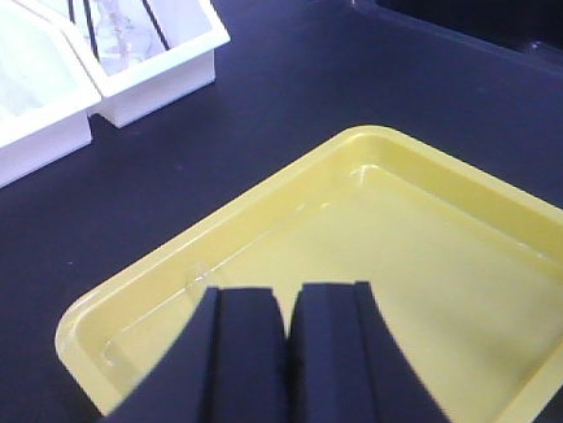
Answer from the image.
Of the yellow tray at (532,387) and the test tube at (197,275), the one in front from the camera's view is the yellow tray.
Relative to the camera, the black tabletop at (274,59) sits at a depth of 74.0 centimeters.
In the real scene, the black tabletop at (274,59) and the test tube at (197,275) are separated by 34.6 centimeters, point to point.
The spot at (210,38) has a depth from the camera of 65.9 centimeters.
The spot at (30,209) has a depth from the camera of 57.0 centimeters.
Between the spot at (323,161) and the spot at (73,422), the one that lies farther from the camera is the spot at (323,161).
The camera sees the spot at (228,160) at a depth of 60.2 centimeters.
